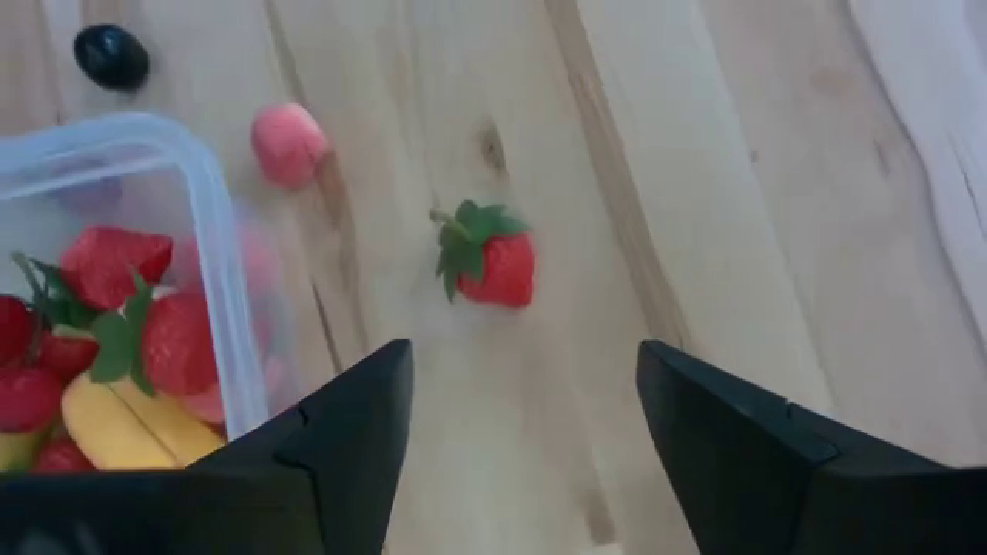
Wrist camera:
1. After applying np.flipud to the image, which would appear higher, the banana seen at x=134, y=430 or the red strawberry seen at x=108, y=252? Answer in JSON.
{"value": "the banana"}
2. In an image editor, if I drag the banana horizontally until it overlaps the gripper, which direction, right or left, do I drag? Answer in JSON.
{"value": "right"}
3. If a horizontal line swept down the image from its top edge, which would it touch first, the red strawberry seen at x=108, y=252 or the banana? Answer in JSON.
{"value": "the red strawberry"}
